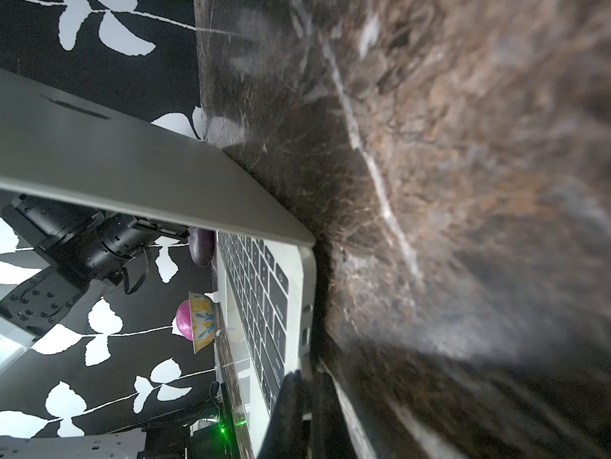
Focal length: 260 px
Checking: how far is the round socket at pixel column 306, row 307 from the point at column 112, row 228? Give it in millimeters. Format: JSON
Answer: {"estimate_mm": 316}
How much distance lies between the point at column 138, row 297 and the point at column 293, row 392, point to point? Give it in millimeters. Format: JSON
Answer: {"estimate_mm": 703}
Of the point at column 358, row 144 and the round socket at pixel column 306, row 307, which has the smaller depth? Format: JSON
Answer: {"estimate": "point at column 358, row 144"}
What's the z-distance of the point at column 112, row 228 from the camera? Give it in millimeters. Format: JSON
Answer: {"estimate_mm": 312}
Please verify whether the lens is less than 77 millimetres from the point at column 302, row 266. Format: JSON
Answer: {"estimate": false}
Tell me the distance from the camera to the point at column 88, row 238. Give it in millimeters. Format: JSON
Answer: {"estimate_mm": 318}
